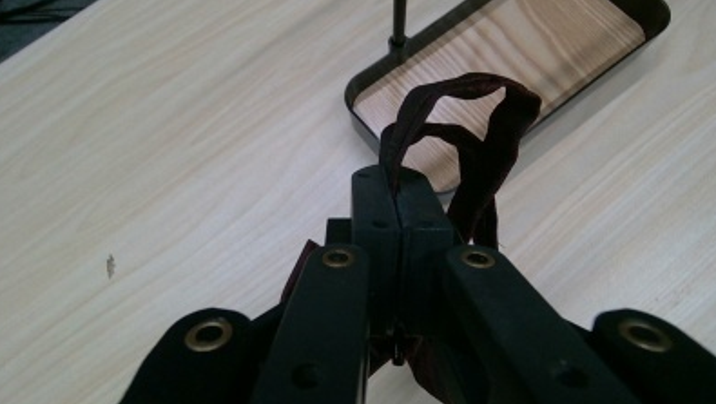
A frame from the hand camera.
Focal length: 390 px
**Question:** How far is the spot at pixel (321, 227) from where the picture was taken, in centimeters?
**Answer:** 25.9 centimeters

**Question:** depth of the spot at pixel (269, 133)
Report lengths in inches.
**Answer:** 11.2 inches

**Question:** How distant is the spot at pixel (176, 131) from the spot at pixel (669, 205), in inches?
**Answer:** 13.2 inches

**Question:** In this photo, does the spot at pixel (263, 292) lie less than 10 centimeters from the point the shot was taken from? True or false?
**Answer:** false

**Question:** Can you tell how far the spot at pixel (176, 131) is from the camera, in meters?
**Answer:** 0.293 meters

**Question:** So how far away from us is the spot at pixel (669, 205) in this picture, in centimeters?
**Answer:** 24.0 centimeters

